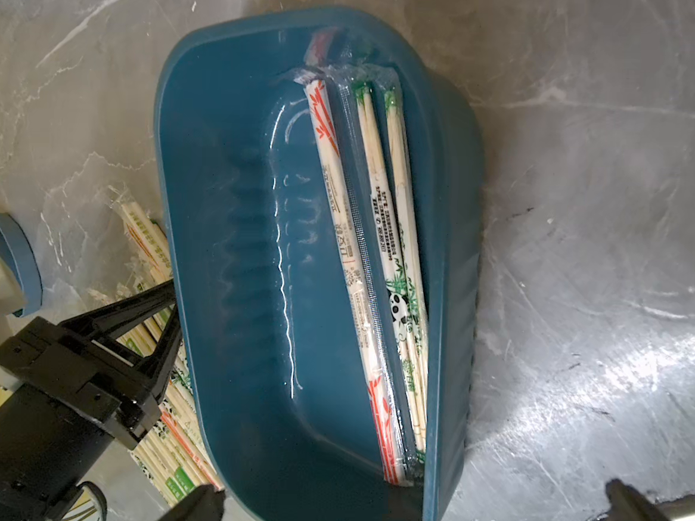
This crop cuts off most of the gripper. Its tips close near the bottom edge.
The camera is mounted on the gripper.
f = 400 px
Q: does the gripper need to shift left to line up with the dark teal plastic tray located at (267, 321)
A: yes
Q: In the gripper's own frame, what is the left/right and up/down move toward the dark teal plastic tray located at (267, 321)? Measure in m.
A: 0.087 m left; 0.053 m down
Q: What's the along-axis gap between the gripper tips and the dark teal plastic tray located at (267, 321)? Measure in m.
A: 0.158 m
